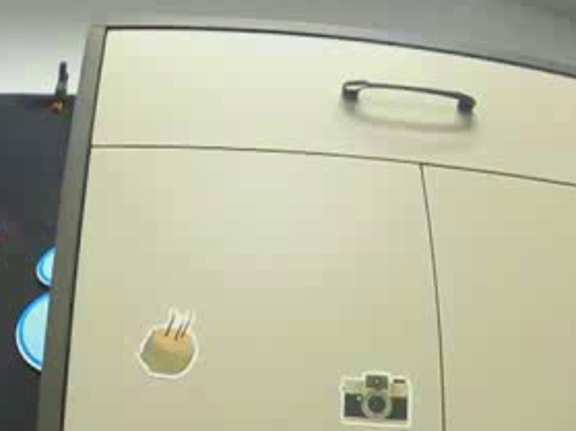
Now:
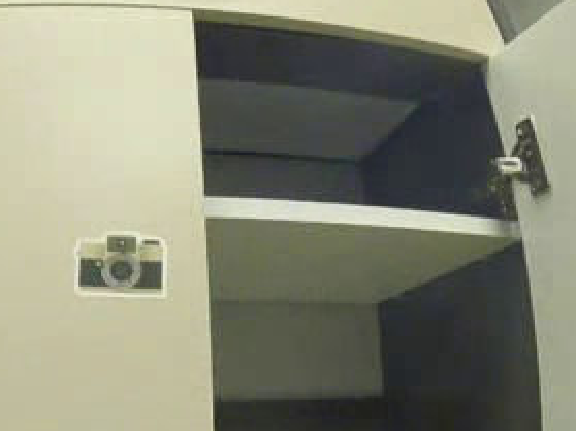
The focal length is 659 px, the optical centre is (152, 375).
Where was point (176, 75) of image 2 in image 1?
[411, 226]
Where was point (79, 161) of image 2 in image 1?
[342, 306]
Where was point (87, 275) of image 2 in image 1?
[350, 407]
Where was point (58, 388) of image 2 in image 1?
out of view
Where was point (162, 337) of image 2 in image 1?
out of view
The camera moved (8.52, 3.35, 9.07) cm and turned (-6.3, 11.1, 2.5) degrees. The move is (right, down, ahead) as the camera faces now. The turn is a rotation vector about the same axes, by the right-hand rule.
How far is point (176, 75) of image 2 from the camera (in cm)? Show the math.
In image 1: (411, 226)
Lens distortion: too large to triangulate
Estimated depth ≈ 38.5 cm
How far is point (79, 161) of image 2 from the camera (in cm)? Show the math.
In image 1: (342, 306)
Lens distortion: too large to triangulate
Estimated depth ≈ 36.9 cm
